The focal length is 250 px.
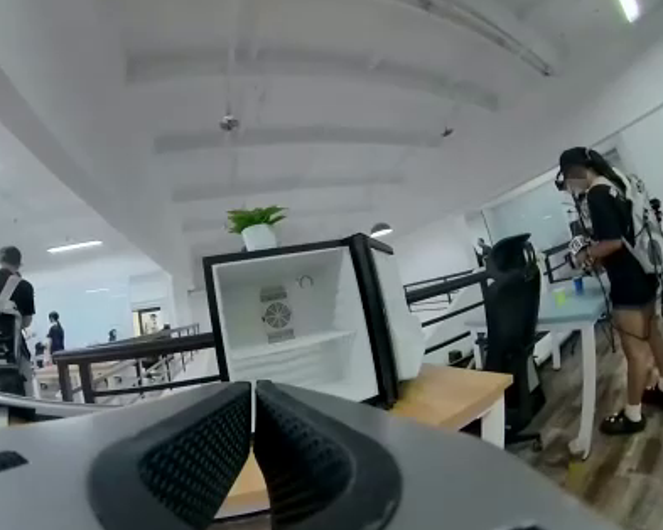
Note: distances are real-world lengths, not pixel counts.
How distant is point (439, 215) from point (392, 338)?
6.21 m

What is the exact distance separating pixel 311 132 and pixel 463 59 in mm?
2398

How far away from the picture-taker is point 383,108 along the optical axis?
344.7 cm

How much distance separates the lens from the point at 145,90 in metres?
1.85

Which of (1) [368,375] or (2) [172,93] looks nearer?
(1) [368,375]

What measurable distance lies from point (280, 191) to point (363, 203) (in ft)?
6.66

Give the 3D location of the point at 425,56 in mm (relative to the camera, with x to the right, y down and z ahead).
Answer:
(1362, -2585, 2776)

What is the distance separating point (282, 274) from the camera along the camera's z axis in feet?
2.62

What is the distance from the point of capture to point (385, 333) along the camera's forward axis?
67.8 centimetres

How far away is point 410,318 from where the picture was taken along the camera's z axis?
0.92m

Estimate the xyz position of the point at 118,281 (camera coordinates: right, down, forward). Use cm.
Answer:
(-407.8, 36.1, 385.4)

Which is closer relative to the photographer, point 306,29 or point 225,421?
point 225,421

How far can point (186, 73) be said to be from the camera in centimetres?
193.5

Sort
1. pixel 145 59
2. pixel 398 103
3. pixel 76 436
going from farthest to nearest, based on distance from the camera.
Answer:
pixel 398 103 > pixel 145 59 > pixel 76 436

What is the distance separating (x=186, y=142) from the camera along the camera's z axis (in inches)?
108.41

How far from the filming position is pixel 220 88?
227.3 centimetres

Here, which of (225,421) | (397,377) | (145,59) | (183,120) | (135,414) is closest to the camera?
(135,414)

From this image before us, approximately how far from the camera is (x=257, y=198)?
14.299ft

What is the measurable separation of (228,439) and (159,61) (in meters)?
3.04

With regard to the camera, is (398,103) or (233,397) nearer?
(233,397)

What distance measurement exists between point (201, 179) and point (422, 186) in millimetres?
4578

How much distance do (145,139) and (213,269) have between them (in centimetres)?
313.9

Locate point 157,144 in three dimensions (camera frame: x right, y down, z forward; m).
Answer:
(-2.150, -1.587, 2.567)
